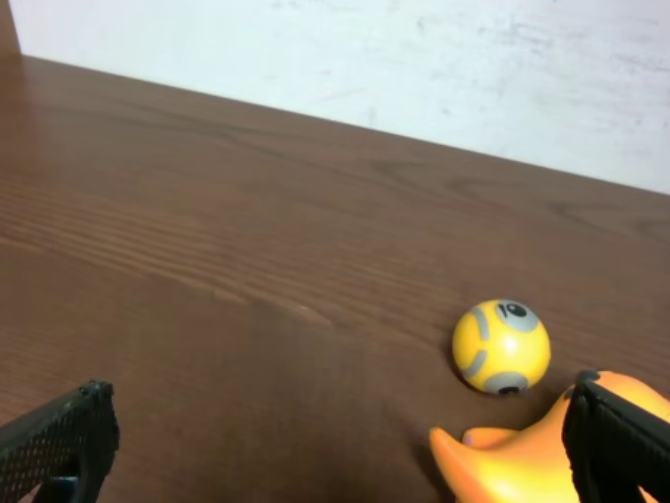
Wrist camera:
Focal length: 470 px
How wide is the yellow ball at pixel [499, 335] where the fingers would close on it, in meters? 0.056 m
